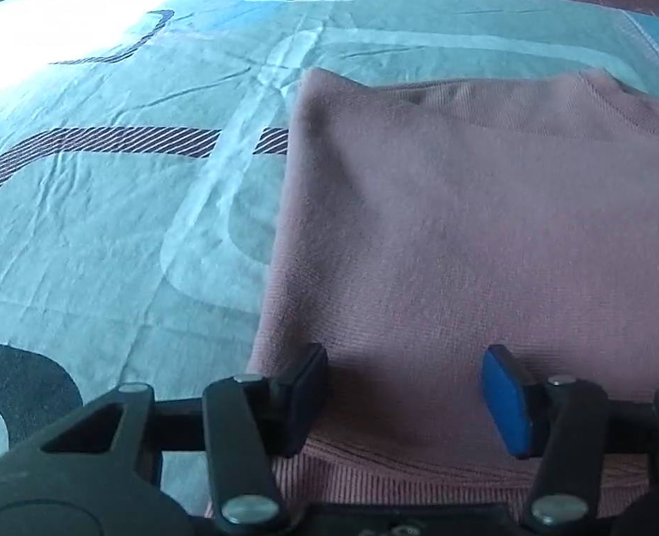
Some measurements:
i need the depth for the surface at (x=115, y=97)
No need to be exact. Spell it out.
Answer:
thirty-one centimetres
What's the camera's distance to the surface at (x=235, y=266)? No need to be exact. Spell it out.
Answer:
twenty centimetres
Which is nearer to us in this shot, the surface at (x=459, y=32) or the surface at (x=333, y=450)?
Answer:
the surface at (x=333, y=450)
Compare the depth of the surface at (x=75, y=53) and the surface at (x=146, y=327). Which is farther?
Answer:
the surface at (x=75, y=53)
